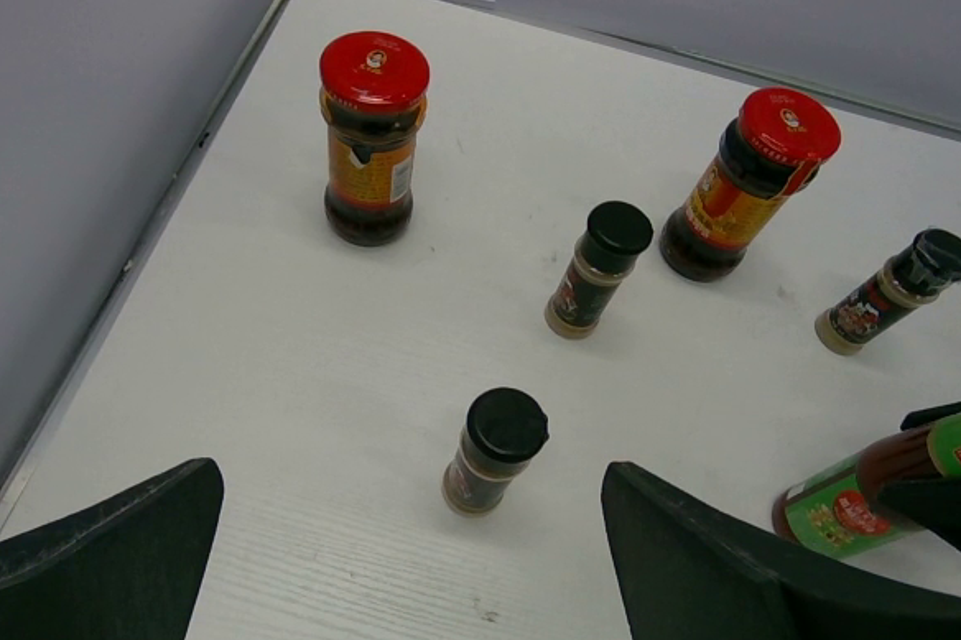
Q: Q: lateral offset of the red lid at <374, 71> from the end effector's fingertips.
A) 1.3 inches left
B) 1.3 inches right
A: A) 1.3 inches left
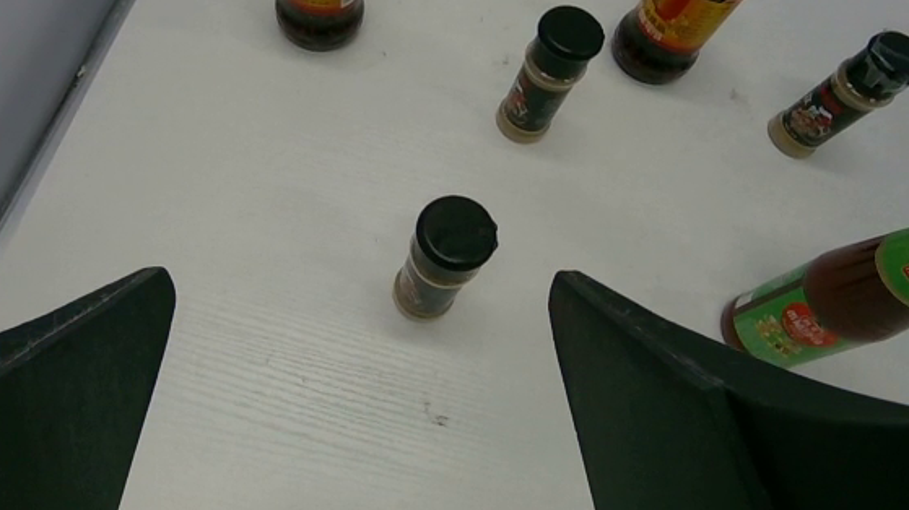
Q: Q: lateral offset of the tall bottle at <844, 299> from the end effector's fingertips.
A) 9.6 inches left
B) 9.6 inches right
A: B) 9.6 inches right
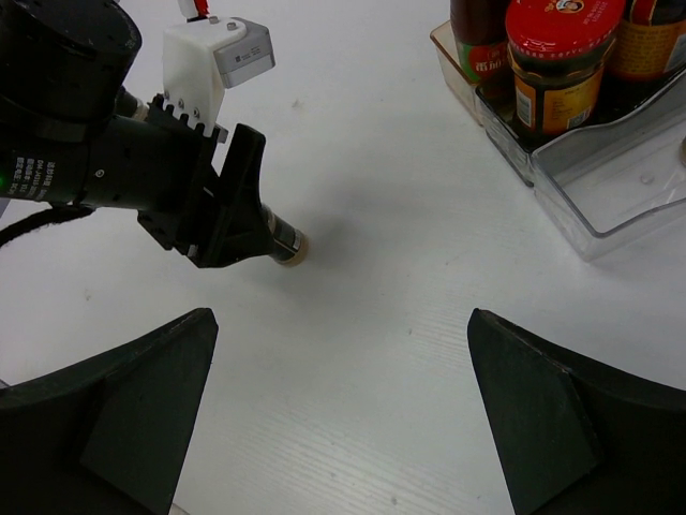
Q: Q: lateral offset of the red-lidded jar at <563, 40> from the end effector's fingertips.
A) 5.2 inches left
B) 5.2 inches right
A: B) 5.2 inches right
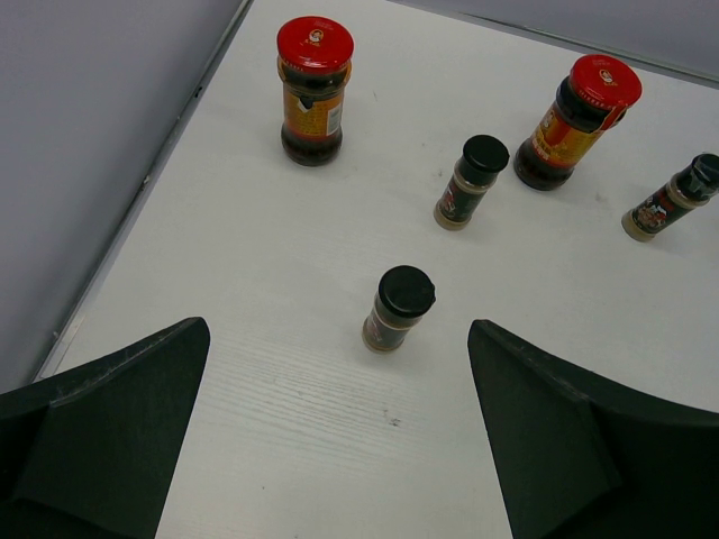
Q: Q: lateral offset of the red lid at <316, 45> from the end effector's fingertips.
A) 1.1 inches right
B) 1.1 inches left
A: B) 1.1 inches left
